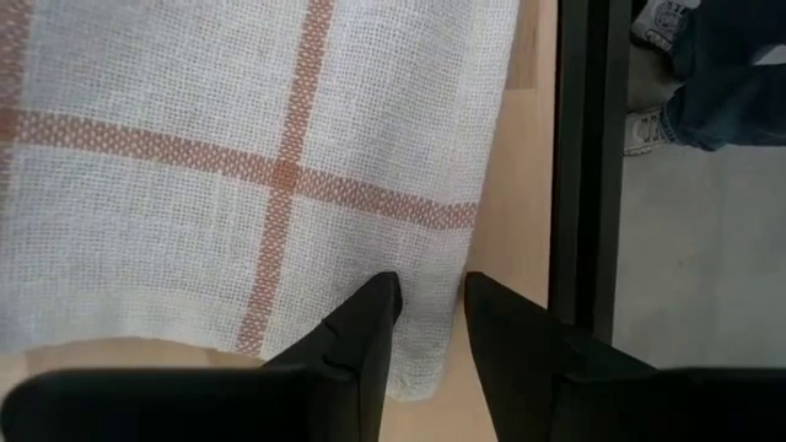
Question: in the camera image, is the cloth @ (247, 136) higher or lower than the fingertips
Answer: In the camera image, the cloth @ (247, 136) appears higher than the fingertips.

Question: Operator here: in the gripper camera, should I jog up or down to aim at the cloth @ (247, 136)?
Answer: In the picture, up.

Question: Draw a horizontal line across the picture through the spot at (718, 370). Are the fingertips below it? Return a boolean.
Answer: False.

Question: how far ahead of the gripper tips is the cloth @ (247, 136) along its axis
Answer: About 0.6 centimetres, forward only.

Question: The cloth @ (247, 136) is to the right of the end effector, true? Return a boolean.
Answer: false

